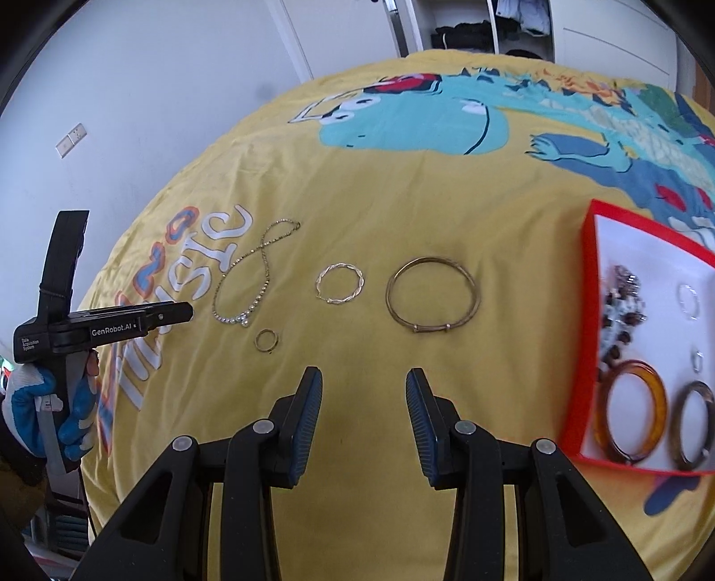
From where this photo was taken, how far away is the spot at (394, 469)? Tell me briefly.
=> The depth of the spot at (394, 469) is 14.6 cm.
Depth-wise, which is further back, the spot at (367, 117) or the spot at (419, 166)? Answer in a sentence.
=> Between the spot at (367, 117) and the spot at (419, 166), the more distant from the lens is the spot at (367, 117).
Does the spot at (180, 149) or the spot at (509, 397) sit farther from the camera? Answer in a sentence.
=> As for the spot at (180, 149) and the spot at (509, 397), the farther away is the spot at (180, 149).
